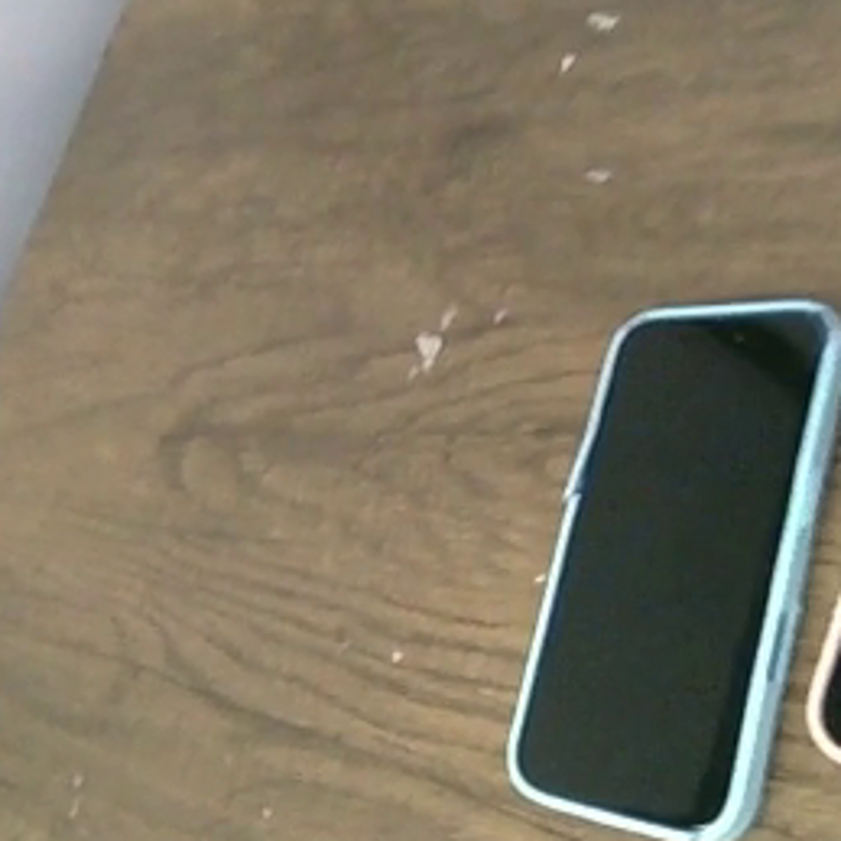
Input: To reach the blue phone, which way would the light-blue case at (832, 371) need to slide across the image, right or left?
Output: left
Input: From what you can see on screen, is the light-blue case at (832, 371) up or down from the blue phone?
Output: up
